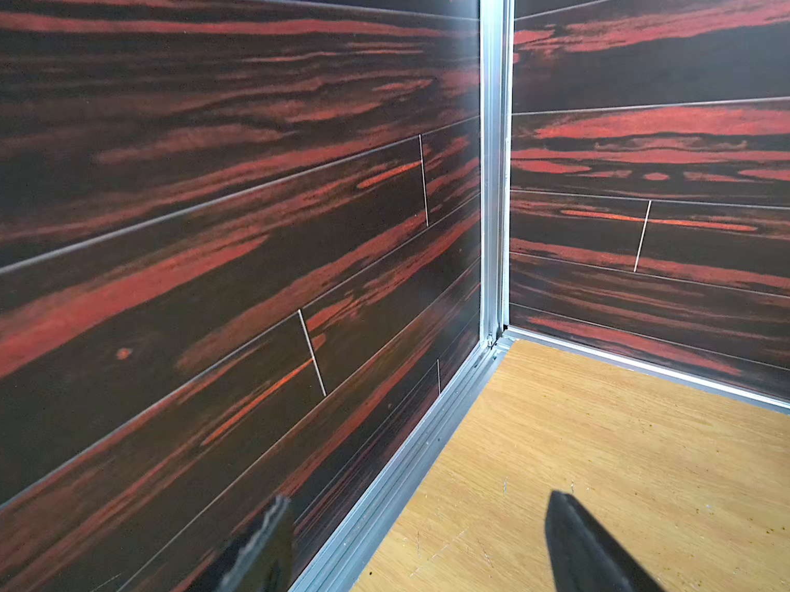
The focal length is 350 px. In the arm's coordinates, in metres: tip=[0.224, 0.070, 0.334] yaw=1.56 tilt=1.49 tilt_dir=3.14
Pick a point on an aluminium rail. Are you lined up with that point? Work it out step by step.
Aluminium rail: pixel (388, 483)
Where the gripper would land if lowered vertically: below the picture
Offset right in the picture ≈ -0.066 m
Offset up in the picture ≈ 0.245 m
Picture right, in the arm's axes = (cos(yaw), sin(yaw)) = (cos(1.56), sin(1.56)) = (0.011, 1.000)
Picture up, in the arm's axes = (-sin(yaw), cos(yaw)) = (-1.000, 0.011)
Move = offset right · picture right + offset up · picture up = -0.066 · (0.011, 1.000) + 0.245 · (-1.000, 0.011) = (-0.246, -0.063) m
Target = tip + move = (0.224, 0.070) + (-0.246, -0.063) = (-0.022, 0.007) m
Distance to move = √((-0.246)² + (-0.063)²) = 0.254 m
Lined up (within 0.02 m)? 0.254 ≥ 0.02, so no
